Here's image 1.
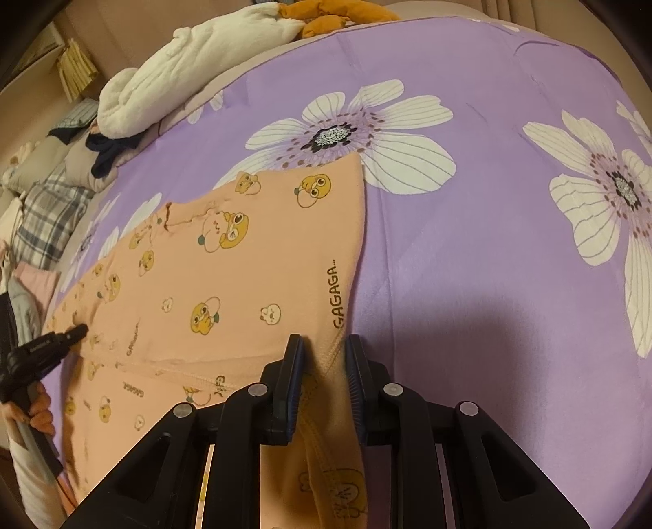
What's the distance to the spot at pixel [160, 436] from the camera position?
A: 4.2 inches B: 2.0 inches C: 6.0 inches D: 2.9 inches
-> B: 2.0 inches
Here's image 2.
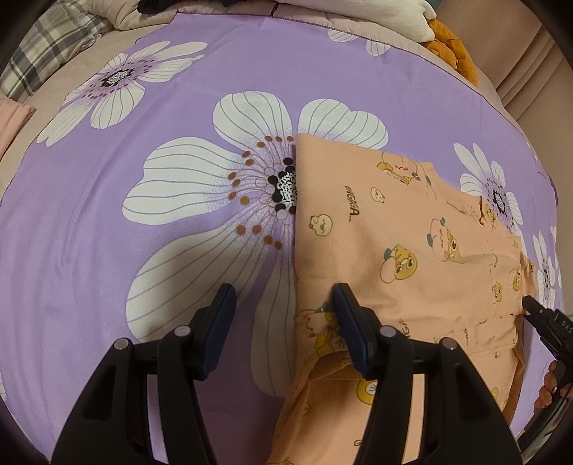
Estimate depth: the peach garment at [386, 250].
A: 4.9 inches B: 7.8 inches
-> A: 4.9 inches
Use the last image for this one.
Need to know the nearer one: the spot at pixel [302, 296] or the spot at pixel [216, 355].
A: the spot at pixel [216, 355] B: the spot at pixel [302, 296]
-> A: the spot at pixel [216, 355]
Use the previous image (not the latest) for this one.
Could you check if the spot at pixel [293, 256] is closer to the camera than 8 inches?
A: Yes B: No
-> A: Yes
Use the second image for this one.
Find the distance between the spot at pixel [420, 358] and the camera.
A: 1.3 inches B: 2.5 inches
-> B: 2.5 inches
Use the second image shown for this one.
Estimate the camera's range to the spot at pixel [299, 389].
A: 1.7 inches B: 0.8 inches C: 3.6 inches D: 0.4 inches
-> C: 3.6 inches
